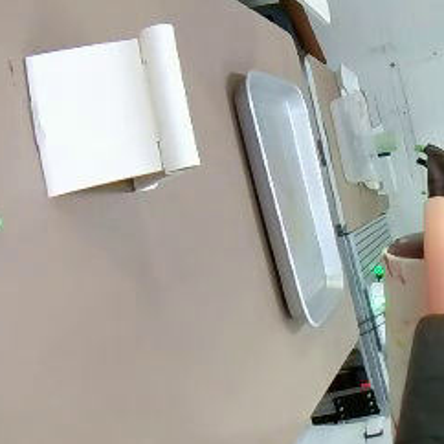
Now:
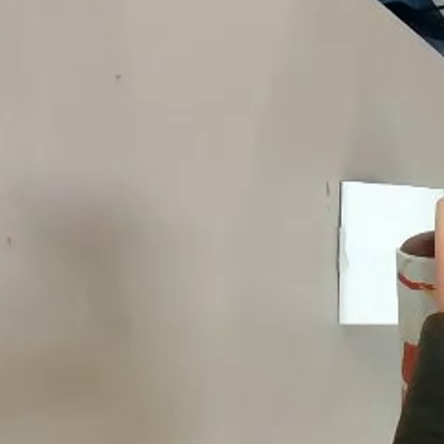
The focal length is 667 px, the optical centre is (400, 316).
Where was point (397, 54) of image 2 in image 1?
out of view
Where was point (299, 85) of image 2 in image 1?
out of view
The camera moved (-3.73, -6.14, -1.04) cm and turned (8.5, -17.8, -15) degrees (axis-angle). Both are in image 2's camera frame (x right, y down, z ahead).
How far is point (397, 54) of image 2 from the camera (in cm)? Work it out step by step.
Same point in image 1: out of view, so can't triangulate
Depth by eye: about 54.6 cm
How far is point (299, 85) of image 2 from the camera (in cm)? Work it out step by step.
Same point in image 1: out of view, so can't triangulate
Depth by eye: about 41.7 cm
